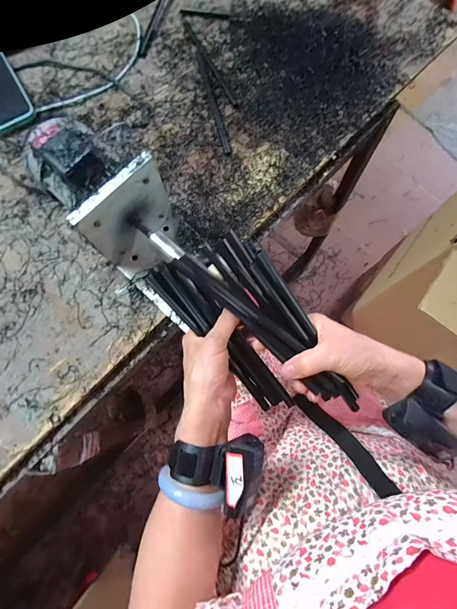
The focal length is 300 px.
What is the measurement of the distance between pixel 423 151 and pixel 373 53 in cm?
110.9

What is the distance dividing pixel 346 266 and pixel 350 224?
175mm

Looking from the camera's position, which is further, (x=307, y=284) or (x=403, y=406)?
(x=307, y=284)

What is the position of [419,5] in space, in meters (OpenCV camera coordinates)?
(0.346, -0.542, 0.551)

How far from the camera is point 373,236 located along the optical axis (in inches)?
50.15

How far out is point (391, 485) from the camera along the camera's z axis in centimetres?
31.2

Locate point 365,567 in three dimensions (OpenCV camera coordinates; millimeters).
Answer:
(88, 169, 196)

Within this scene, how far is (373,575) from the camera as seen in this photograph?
7.39 inches

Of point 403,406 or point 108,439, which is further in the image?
point 108,439

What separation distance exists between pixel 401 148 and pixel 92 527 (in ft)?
6.40

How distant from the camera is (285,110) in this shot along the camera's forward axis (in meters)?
0.48

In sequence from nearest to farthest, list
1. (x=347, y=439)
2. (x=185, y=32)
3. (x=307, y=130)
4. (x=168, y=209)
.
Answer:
(x=347, y=439), (x=168, y=209), (x=307, y=130), (x=185, y=32)

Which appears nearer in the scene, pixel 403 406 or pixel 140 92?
pixel 403 406

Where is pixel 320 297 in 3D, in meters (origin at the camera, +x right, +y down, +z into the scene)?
(0.363, -0.026, 1.201)

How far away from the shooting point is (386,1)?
1.817 feet

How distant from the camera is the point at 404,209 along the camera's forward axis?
1361 mm

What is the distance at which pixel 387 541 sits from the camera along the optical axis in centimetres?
20.4

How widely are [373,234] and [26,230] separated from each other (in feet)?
4.07

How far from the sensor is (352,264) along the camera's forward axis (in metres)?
1.25

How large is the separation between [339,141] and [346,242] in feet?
2.75

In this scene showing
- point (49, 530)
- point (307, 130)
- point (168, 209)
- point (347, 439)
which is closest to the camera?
point (347, 439)

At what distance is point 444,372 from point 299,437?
0.610ft

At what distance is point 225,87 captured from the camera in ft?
1.65
